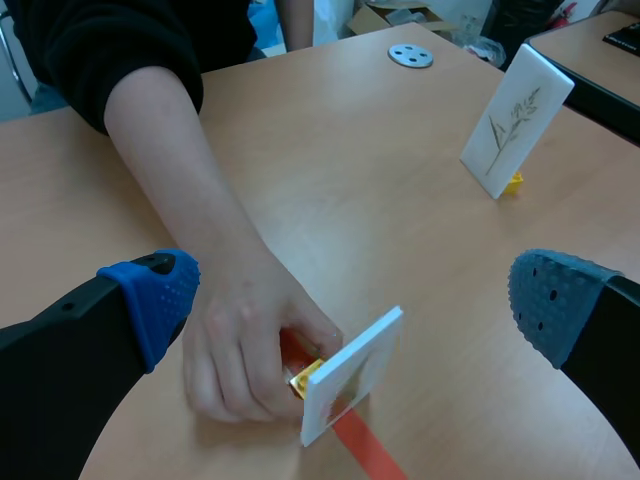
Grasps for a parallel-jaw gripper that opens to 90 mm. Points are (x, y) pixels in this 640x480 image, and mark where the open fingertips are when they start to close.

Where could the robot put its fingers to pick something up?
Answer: [[316, 331], [390, 401]]

